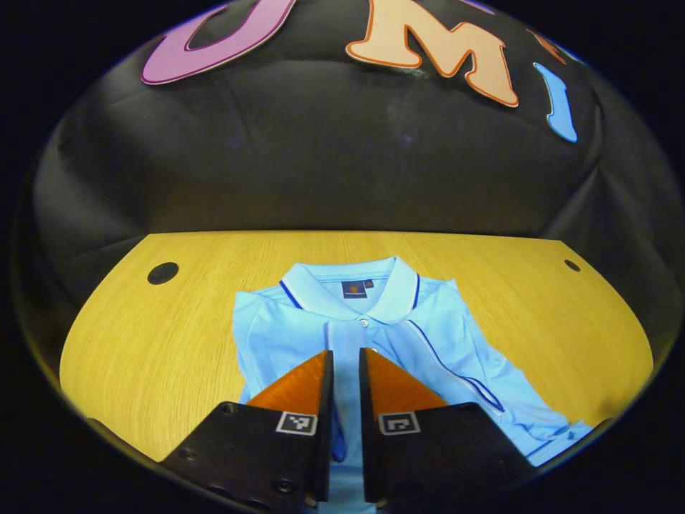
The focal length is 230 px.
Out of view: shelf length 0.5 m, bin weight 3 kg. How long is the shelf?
0.5 m

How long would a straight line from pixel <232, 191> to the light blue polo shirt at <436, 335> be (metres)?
about 0.353 m

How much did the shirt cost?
The photo doesn't show the price, so I can't tell.

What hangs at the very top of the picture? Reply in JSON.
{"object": "colorful letters"}

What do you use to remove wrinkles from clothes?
An iron or a steamer

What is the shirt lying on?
The shirt is lying on a wooden table.

